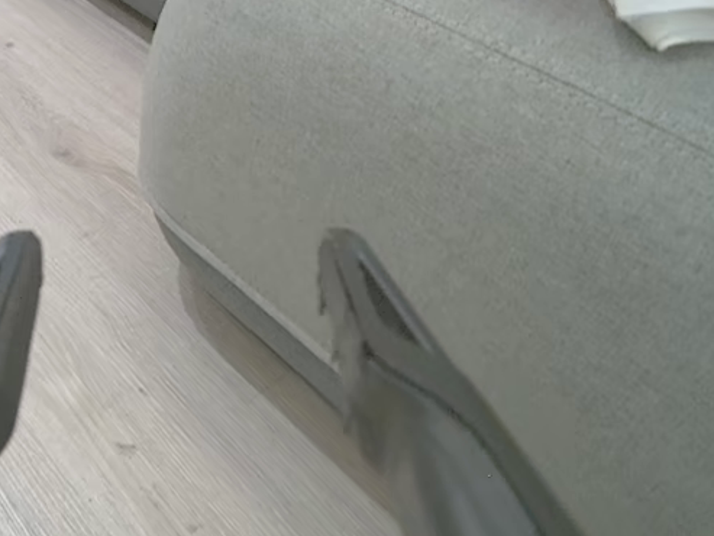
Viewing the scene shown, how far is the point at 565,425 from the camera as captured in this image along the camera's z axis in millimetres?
383

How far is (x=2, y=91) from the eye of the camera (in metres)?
0.758

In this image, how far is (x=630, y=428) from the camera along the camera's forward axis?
0.362 meters

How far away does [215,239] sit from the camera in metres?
0.491

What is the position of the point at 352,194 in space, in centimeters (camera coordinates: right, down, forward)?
(-0.3, -4.1, 39.8)

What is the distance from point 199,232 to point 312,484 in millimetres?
202

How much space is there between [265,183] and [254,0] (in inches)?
4.36

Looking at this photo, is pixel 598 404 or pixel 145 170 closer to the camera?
pixel 598 404

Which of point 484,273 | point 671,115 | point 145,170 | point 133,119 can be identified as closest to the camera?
point 671,115

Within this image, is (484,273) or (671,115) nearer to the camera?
(671,115)

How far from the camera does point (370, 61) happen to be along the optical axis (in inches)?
14.58

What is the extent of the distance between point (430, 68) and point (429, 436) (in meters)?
0.303

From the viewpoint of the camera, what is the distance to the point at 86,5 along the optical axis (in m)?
0.939

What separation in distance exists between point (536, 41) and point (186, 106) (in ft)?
0.733

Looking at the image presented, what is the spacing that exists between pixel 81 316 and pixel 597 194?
0.426 m

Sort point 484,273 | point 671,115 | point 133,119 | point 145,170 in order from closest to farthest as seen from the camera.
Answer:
point 671,115 → point 484,273 → point 145,170 → point 133,119

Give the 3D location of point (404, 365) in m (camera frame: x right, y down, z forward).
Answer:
(0.005, 0.011, 0.086)

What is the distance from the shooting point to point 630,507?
0.381 metres

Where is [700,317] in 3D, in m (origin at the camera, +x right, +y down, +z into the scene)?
(0.136, 0.018, 0.326)

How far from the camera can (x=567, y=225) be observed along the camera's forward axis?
0.340m

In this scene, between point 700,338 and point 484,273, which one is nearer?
point 700,338

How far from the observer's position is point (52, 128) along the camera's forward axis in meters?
0.736
